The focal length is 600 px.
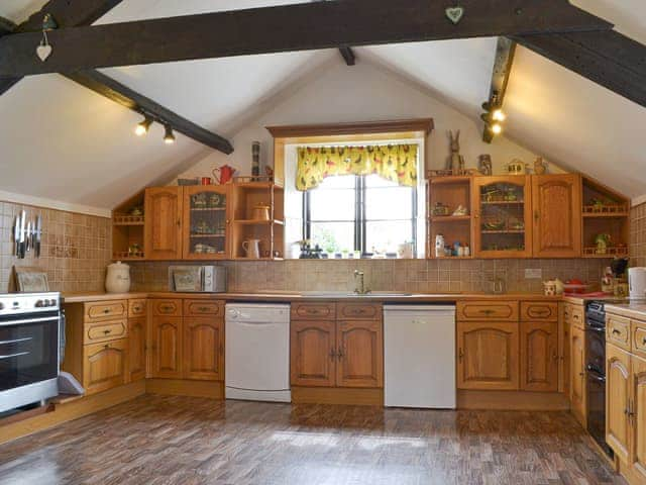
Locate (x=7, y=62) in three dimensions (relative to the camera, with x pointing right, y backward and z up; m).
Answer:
(-1.76, -3.35, 1.00)

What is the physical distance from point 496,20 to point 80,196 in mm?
3953

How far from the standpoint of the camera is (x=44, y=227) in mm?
5004

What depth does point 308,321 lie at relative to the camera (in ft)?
16.9

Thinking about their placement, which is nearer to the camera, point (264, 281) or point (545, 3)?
point (545, 3)

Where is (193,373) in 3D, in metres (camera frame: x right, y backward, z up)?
(-1.16, -5.39, -1.17)

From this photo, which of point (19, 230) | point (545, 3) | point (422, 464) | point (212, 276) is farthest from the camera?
point (212, 276)

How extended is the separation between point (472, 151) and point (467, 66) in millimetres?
1496

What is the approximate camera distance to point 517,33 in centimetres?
279

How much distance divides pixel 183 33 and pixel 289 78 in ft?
8.57

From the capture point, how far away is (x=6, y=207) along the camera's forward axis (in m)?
4.56

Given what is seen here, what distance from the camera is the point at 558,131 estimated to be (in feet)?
14.6

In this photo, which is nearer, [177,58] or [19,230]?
[177,58]

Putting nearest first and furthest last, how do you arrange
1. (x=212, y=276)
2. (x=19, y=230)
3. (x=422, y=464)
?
1. (x=422, y=464)
2. (x=19, y=230)
3. (x=212, y=276)

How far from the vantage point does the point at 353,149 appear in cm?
595

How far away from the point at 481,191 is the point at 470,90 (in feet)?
3.32

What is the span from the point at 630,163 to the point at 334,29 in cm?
238

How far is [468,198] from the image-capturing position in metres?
5.58

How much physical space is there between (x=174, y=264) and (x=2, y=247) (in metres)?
1.87

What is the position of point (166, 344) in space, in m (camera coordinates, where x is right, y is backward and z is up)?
(-1.43, -5.49, -0.93)

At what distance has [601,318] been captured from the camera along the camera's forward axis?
3.58 meters

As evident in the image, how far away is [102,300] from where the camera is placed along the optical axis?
4.84m
